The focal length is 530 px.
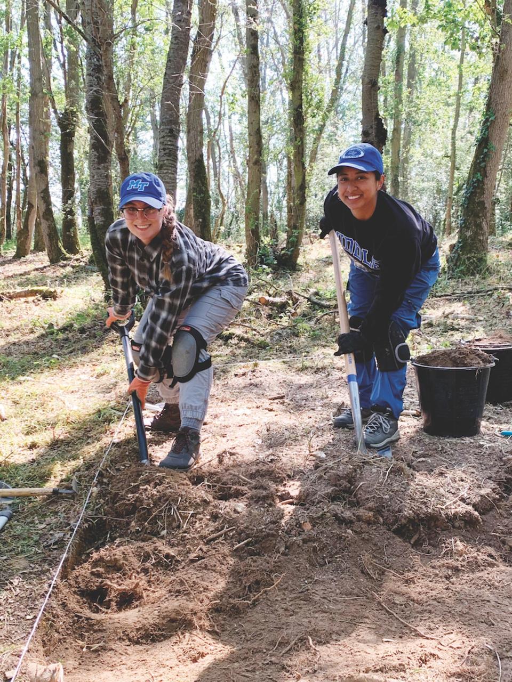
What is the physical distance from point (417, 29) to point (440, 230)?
1256 cm

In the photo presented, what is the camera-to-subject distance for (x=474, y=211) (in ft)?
30.4

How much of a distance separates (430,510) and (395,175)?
1698 cm

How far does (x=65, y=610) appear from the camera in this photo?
2.34 metres

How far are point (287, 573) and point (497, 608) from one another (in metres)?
0.88

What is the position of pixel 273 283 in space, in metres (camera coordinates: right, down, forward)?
(0.35, -1.13, 10.32)

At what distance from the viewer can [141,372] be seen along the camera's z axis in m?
3.26

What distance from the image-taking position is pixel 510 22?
8289 mm

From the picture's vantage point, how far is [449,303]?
26.4ft

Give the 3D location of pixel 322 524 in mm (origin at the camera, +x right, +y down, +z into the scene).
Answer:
(338, 927, 2668)

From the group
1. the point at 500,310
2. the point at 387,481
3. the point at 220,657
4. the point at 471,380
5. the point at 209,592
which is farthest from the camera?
the point at 500,310

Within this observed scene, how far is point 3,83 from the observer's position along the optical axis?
1543 cm

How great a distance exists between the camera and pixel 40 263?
15195mm

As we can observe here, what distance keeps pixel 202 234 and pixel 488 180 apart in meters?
5.13

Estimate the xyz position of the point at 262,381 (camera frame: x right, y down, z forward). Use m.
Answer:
(0.06, 0.40, 5.21)

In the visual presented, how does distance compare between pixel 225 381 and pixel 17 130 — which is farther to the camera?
pixel 17 130

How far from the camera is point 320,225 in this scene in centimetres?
370

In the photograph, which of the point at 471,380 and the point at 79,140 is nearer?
the point at 471,380

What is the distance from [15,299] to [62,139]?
591 cm

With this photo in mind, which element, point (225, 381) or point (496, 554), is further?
point (225, 381)

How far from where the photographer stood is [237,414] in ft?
14.2

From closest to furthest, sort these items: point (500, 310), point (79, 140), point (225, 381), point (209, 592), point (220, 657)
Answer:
1. point (220, 657)
2. point (209, 592)
3. point (225, 381)
4. point (500, 310)
5. point (79, 140)

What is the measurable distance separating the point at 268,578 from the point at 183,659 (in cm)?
54
